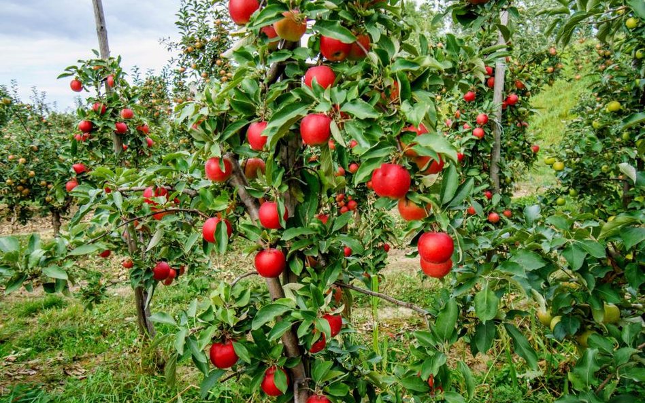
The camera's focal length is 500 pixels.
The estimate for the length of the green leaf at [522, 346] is 10 centimetres.
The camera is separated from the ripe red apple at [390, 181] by 85 centimetres.
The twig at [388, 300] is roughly 1 centimetre across.
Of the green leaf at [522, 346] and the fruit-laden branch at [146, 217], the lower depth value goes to the green leaf.
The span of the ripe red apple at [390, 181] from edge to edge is 7 centimetres.
